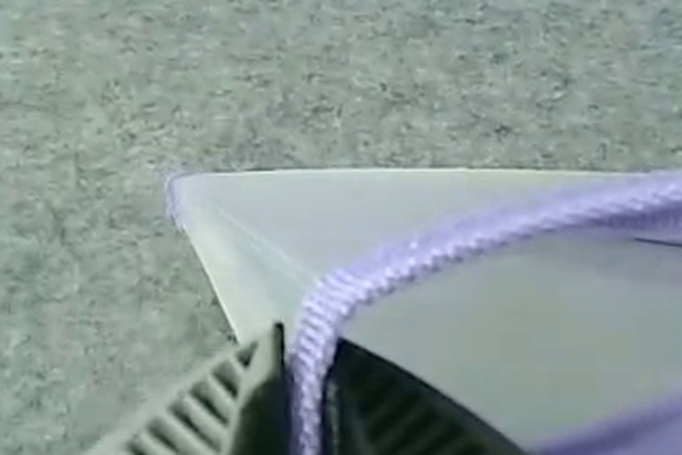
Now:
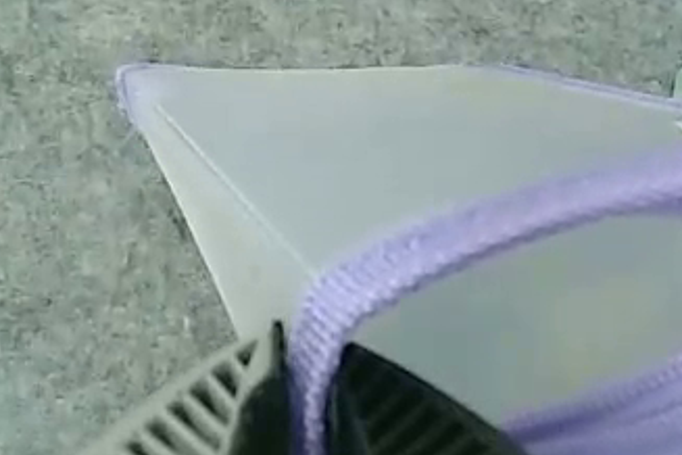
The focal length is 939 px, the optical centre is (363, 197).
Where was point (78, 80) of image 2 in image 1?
[126, 224]
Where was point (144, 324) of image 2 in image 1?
hidden
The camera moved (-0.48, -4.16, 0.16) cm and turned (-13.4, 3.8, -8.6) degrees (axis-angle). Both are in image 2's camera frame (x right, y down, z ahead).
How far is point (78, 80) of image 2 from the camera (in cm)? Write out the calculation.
Match in image 1: (126, 224)
Lens distortion: small
Without the rotation = (126, 224) rotated by (13.4, -3.8, 8.6) degrees = (67, -42)
Parallax in y = -42 − 80 = -122 px
Pixels from centre = -42 − 197 = -239 px
Depth = (focal length × move down − pixels from centre × move ahead) ÷ parallax = (939 × (-4.16) − (-239) × 0.16) ÷ (-122) = (-3906.24 − (-38.24)) ÷ (-122) = -3868 ÷ (-122) = 31.7 cm
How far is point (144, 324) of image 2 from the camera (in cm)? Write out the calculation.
Match in image 1: hidden, so can't triangulate
Depth by eye ≈ 28.1 cm
